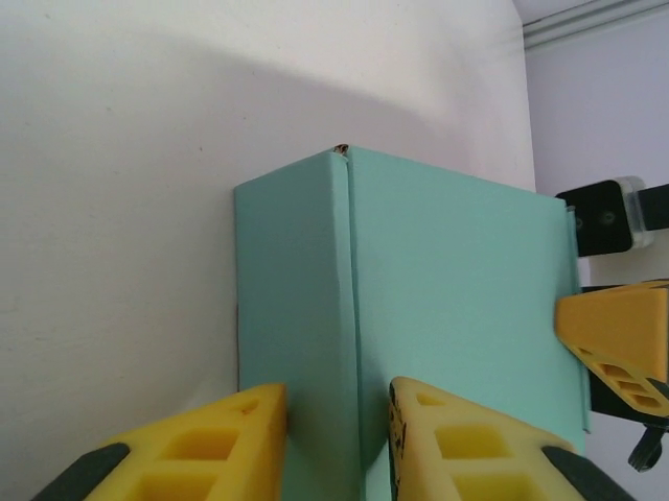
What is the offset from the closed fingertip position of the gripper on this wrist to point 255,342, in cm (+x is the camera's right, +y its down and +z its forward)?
(-2.1, -1.2, 0.8)

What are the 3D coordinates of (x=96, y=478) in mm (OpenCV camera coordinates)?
(-33, 32, 57)

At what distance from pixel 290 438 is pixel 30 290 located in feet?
0.19

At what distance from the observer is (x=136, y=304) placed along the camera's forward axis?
0.09 m

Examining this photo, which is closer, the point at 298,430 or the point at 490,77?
the point at 298,430

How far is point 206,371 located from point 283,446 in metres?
0.03

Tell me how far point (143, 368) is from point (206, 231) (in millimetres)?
36

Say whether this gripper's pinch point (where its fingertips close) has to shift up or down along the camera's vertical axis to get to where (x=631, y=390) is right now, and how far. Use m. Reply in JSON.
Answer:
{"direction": "down", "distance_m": 0.022}

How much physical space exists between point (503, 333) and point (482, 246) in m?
0.03

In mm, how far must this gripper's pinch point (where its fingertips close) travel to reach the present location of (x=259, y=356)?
22

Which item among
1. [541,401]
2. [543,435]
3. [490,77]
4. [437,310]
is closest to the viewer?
[543,435]

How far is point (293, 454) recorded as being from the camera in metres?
0.09

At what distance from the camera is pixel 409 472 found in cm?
6.5

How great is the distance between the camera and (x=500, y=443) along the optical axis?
66 mm

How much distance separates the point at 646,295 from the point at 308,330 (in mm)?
141

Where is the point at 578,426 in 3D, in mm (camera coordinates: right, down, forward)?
(110, 78, 180)

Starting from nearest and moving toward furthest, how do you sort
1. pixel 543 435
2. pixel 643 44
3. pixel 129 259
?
1. pixel 543 435
2. pixel 129 259
3. pixel 643 44

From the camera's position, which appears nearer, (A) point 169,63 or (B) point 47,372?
(B) point 47,372

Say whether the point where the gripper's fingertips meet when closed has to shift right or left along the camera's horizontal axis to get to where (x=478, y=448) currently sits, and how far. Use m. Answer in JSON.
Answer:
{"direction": "right", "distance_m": 0.024}

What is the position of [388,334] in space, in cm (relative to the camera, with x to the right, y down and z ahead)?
(1.3, 1.9, 9.3)

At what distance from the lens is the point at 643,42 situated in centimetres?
56.4

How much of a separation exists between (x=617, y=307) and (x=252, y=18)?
0.554 ft

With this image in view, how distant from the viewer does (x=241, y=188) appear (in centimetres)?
10.9

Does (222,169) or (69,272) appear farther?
(222,169)

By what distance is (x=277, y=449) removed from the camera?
8.3 cm

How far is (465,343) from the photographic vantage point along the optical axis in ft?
0.39

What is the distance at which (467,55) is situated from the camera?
0.33 metres
